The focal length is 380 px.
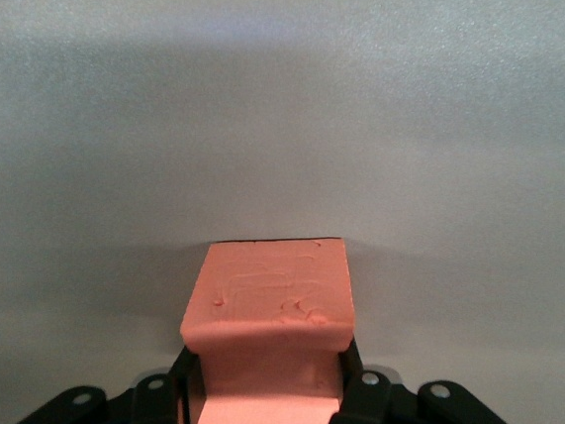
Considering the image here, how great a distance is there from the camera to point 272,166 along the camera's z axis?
0.563 ft

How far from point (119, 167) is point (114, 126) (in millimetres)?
19

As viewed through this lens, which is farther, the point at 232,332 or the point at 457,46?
the point at 457,46

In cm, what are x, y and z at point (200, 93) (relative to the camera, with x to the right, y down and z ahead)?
(-3.4, -5.0, 16.1)

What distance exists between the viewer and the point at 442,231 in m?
0.180

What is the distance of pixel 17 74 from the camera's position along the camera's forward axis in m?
0.162

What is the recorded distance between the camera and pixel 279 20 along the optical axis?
0.150 metres

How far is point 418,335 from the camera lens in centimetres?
20.2

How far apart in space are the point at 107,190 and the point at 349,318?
0.406 ft

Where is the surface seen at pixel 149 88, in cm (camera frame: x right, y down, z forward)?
(-5.6, -5.2, 16.1)

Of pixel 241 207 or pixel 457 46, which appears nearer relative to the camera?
pixel 457 46

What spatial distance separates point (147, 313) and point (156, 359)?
2.9 cm

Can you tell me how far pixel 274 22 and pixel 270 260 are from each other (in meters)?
0.096

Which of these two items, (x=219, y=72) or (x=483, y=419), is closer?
(x=483, y=419)

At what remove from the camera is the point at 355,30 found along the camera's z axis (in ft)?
0.492

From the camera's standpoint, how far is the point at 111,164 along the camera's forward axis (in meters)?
0.174

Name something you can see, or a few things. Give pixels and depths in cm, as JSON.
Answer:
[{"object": "orange block", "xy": [269, 312], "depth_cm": 13.0}]

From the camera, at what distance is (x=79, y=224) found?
0.606 ft
